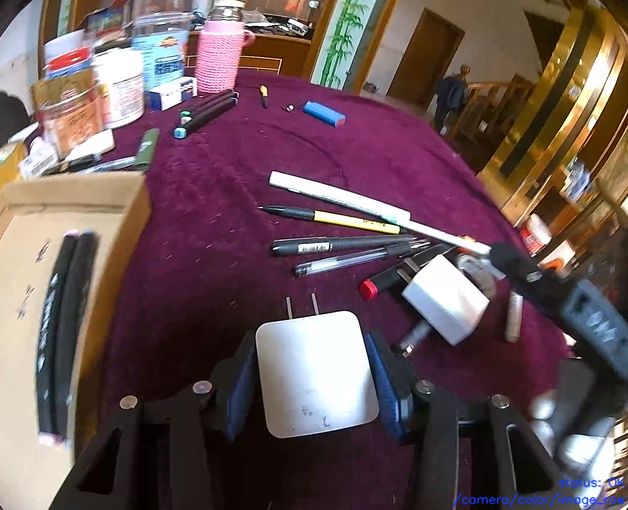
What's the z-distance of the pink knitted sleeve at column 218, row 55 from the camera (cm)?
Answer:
Its depth is about 32.1 centimeters.
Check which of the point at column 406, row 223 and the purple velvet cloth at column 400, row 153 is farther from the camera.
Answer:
The purple velvet cloth at column 400, row 153 is farther.
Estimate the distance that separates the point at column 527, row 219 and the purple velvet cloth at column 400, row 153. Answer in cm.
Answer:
Just about 225.2 centimeters.
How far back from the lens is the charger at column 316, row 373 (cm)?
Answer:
9.6 centimeters, roughly.
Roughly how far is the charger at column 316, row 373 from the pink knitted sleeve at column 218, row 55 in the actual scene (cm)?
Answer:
Roughly 47.5 centimeters in a straight line.
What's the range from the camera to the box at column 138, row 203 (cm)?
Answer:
It's roughly 14.5 centimeters from the lens.
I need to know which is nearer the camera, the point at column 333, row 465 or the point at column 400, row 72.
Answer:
The point at column 333, row 465 is closer.
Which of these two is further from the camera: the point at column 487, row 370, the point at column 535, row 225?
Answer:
Looks like the point at column 535, row 225.
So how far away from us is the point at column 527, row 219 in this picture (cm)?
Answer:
Roughly 175.8 centimeters.
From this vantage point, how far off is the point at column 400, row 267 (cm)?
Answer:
I'd say 20.4 centimeters.
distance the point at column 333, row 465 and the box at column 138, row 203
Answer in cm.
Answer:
20.4 centimeters
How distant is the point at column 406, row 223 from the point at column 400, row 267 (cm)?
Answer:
Around 6.2 centimeters.
